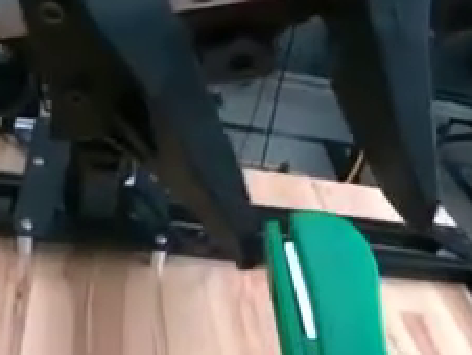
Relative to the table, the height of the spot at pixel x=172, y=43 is 29.0 cm.
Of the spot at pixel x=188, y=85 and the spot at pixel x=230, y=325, the spot at pixel x=230, y=325 is lower.
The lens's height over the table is 33.4 cm.
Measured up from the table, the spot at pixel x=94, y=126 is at 25.7 cm.
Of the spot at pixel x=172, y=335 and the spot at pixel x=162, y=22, the spot at pixel x=162, y=22 is higher.
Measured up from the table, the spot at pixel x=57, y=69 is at 27.2 cm.
